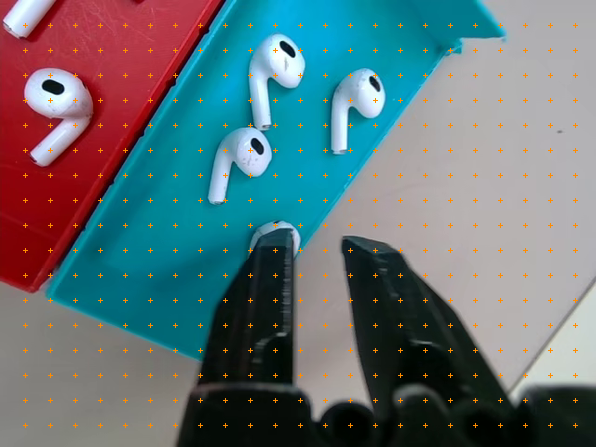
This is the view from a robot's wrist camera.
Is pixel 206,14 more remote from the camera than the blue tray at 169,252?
No.
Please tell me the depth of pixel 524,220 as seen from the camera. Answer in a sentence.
I'd say 18.2cm.
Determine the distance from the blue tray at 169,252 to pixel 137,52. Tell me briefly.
Estimated: 7.1cm.
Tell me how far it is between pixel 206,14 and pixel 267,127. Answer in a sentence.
They're about 4.0cm apart.
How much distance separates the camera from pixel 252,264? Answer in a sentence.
That's 7.9cm.
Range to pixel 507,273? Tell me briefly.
Depth: 19.0cm.
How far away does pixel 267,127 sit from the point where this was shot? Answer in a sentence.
It's 13.2cm away.
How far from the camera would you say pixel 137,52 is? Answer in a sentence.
That's 11.7cm.
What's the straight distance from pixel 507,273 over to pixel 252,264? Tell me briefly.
Close to 16.5cm.
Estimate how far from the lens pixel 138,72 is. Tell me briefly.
Approximately 11.9cm.
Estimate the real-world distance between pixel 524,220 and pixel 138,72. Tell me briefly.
Around 18.4cm.
